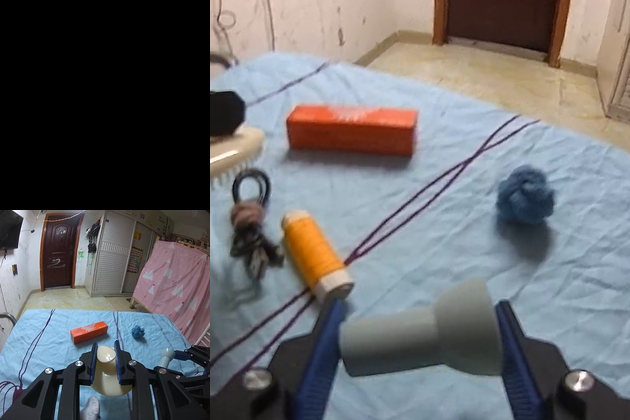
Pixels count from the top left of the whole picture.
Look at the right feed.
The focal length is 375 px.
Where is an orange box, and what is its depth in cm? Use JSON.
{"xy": [350, 129], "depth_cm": 24.1}
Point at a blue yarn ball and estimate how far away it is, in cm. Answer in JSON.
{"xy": [523, 198], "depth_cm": 19.1}
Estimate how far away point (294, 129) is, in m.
0.245
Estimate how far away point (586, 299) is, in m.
0.172
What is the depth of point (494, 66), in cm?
219.9
